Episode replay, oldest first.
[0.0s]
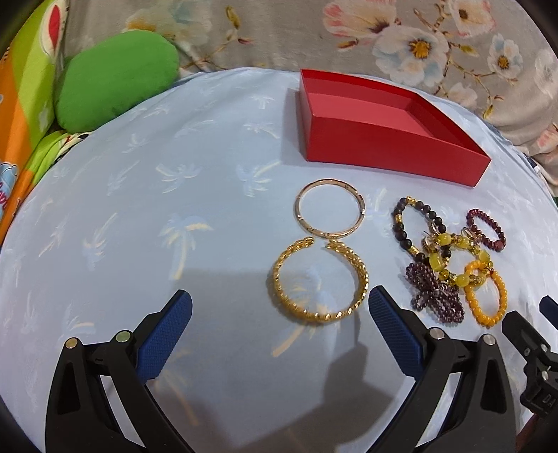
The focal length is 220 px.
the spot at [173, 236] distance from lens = 14.7 cm
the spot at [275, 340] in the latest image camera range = 10.9 cm
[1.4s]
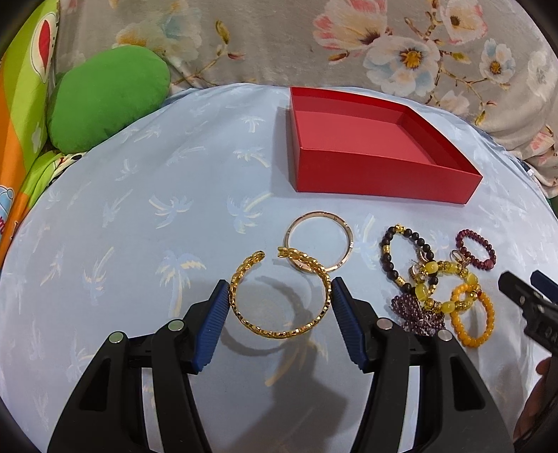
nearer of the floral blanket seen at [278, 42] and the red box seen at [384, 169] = the red box
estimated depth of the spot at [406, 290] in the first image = 12.6 cm
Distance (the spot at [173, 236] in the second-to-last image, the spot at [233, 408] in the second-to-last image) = 12.2 cm
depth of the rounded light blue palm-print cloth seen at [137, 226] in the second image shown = 17.8 cm
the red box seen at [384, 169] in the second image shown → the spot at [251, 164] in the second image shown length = 14.2 cm
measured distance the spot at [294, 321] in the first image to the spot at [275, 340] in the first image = 1.6 cm
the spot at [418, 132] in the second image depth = 30.8 cm
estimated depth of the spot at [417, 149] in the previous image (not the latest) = 17.5 cm
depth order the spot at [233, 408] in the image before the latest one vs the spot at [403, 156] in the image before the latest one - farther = the spot at [403, 156] in the image before the latest one
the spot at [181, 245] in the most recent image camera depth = 16.8 cm
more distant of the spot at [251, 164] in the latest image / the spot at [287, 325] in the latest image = the spot at [251, 164] in the latest image
